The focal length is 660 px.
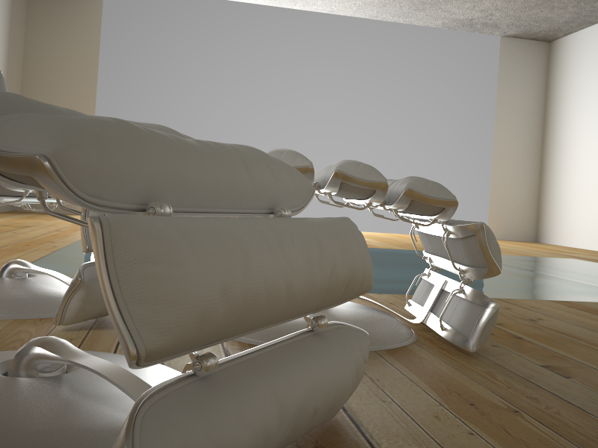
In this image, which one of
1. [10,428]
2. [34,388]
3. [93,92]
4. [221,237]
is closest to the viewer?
[221,237]

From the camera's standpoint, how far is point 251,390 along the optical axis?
70 centimetres

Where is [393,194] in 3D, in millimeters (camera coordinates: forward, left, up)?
(1533, -220, 69)

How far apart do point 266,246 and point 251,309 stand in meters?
0.07

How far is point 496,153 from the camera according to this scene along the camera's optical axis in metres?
7.85

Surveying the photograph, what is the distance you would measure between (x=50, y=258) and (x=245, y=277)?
2435mm

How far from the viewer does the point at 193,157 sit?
2.52ft

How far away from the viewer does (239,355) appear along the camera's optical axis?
0.74 m

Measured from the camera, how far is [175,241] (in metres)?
0.57

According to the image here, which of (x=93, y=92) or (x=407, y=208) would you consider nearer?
(x=407, y=208)

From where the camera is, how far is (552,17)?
22.6 feet

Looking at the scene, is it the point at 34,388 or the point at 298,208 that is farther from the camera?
the point at 298,208

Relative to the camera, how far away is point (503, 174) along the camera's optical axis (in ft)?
25.9

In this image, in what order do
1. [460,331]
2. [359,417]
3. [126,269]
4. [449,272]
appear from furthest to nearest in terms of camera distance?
[449,272], [460,331], [359,417], [126,269]

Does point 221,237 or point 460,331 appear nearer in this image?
point 221,237

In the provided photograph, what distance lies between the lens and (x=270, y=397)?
719 mm

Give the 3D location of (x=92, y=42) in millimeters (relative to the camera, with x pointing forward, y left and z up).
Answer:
(6986, 2171, 1914)

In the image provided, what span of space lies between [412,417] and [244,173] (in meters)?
0.47

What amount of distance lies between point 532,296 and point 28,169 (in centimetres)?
237

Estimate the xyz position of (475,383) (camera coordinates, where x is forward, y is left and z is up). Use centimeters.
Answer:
(125, -33, -30)

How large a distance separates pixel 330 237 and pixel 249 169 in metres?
0.14

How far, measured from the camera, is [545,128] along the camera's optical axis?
26.0 ft

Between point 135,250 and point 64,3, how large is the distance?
282 inches
